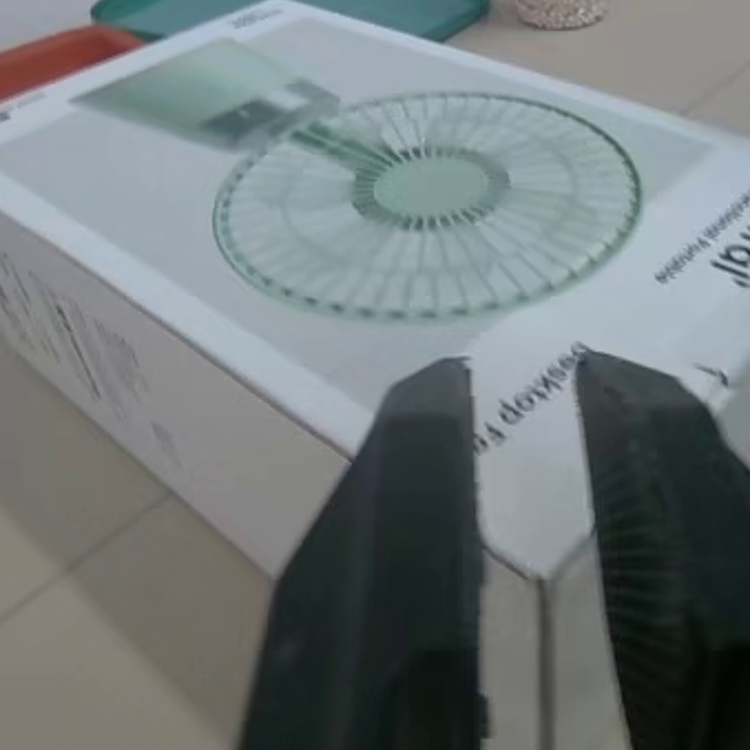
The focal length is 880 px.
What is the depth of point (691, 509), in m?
0.069
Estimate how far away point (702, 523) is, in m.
0.068
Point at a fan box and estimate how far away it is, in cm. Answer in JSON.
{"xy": [282, 209], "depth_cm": 22.2}
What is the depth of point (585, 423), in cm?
8.9
